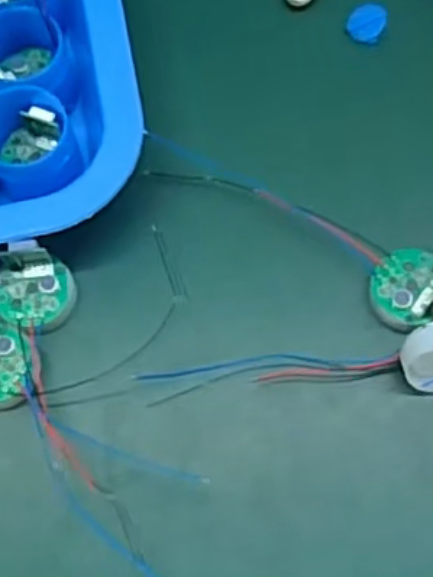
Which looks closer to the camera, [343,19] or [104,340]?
[104,340]

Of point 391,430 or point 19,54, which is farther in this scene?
point 19,54

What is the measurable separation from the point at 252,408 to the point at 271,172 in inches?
3.31

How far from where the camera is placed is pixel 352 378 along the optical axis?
0.875ft

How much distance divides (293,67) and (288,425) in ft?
0.426

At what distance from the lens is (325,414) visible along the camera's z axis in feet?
0.863

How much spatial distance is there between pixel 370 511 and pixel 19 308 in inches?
4.91

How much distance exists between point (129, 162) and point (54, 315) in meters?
0.054

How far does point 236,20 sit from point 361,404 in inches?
5.83

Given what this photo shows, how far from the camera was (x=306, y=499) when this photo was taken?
251mm

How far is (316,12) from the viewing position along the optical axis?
309mm

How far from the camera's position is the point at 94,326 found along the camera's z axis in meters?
0.273

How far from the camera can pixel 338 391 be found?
266 millimetres

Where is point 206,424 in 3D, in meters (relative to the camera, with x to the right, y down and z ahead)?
(-0.003, 0.042, 0.262)

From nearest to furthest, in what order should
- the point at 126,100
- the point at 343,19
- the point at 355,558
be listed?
the point at 355,558 → the point at 126,100 → the point at 343,19

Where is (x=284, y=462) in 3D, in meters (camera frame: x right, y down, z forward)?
(0.021, 0.053, 0.256)

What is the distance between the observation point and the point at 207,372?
0.270 metres

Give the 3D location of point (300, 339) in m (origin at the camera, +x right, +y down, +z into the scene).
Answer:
(0.027, 0.016, 0.273)

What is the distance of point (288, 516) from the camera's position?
0.820 ft

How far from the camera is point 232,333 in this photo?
27.6cm

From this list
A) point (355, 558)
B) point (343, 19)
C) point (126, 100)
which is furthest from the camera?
point (343, 19)

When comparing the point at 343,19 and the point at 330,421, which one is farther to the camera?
the point at 343,19
